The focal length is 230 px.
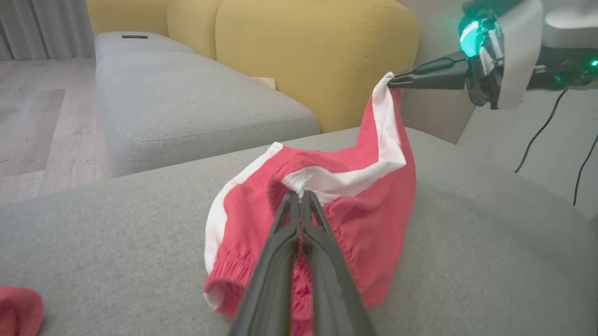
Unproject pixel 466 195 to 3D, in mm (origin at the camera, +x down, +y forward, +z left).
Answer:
(26, 351, -260)

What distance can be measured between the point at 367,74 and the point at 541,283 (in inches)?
23.98

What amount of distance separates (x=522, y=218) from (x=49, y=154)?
1.509 metres

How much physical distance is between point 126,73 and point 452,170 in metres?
1.006

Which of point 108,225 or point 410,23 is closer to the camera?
point 108,225

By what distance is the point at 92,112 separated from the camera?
4.208 ft

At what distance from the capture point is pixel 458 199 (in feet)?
1.105

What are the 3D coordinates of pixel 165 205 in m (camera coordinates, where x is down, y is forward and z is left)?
(0.030, 0.251, 0.149)

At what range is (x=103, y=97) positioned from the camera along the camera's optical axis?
681 millimetres

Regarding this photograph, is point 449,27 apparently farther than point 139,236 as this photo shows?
Yes

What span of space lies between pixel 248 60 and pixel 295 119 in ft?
2.060

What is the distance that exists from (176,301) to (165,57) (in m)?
1.172

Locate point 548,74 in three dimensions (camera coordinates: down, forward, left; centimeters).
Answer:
(-9.7, 19.8, -23.0)

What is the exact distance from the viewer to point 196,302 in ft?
0.553

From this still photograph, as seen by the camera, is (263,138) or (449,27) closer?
(263,138)

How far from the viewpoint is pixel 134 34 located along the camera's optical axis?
163.0 centimetres

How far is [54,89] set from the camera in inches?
60.86

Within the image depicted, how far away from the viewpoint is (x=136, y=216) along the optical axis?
0.763 ft

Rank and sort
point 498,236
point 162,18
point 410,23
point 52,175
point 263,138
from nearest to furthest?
point 498,236
point 263,138
point 410,23
point 52,175
point 162,18

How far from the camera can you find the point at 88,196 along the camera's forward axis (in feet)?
0.849

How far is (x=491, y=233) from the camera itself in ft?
0.943

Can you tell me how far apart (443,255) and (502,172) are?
0.352 m

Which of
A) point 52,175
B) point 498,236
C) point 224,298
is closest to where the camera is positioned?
point 224,298
